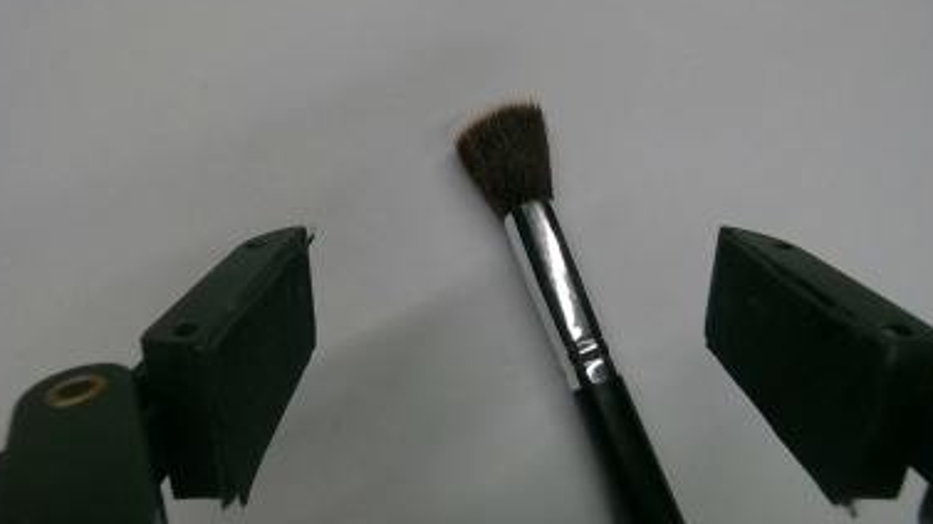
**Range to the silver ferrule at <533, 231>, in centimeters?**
13.9 cm.

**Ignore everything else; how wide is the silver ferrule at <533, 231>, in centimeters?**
1.3 cm.

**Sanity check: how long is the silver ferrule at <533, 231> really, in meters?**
0.047 m.

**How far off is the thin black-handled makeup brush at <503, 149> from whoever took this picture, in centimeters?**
14.5 cm.

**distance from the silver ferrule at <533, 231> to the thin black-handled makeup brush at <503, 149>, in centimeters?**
2.4 cm.

